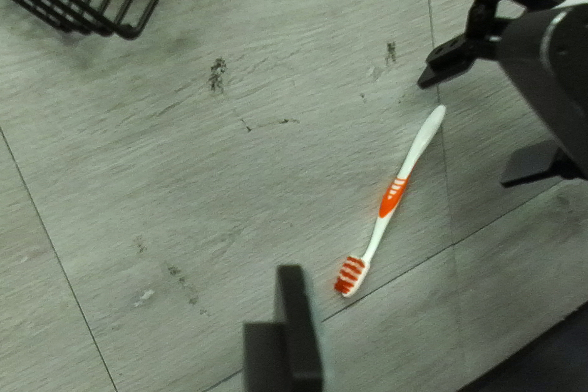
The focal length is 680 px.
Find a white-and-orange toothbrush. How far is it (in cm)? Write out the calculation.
Location: (354, 270)
Edge pixels: (341, 294), (442, 106)
Size in the image = √((442 - 341)² + (294 - 106)²) = 213 px
Actual size ≈ 15.9 cm
Distance = focal length · actual size / size in the image = 680 · 15.9 / 213 = 50.8 cm
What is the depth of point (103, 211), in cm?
40.2
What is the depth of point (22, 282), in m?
0.39
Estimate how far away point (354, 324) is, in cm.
54.2
